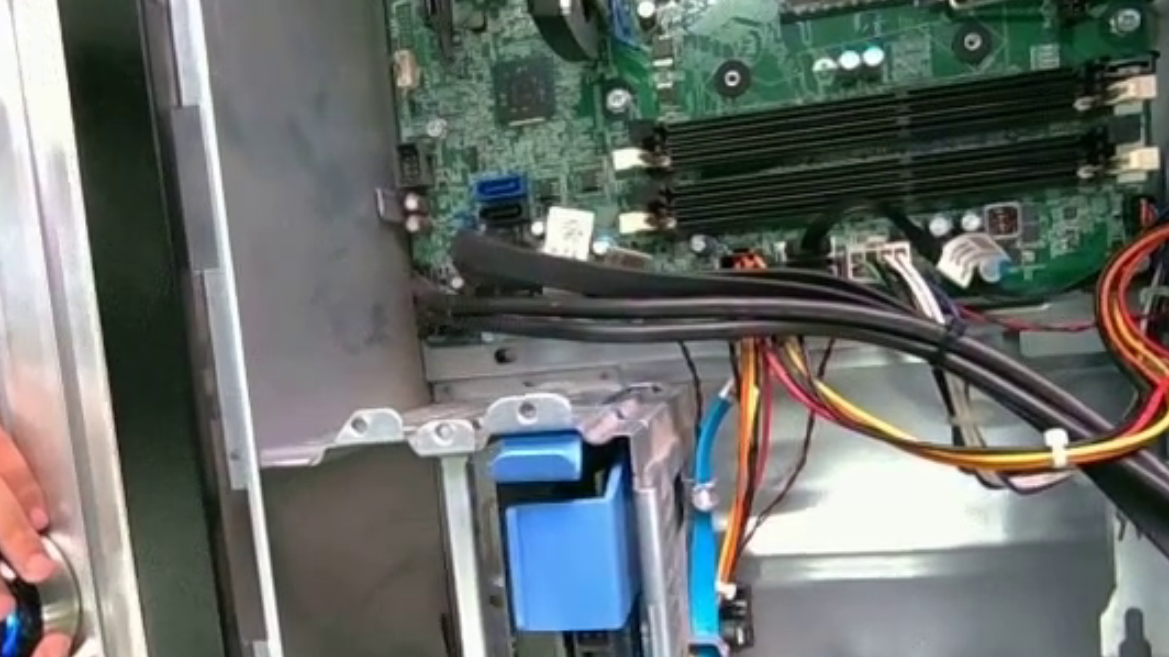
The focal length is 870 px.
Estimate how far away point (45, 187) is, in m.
0.37
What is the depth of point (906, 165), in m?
0.28
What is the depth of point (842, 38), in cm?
28.0
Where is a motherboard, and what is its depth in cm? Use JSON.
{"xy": [660, 71], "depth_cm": 29.4}
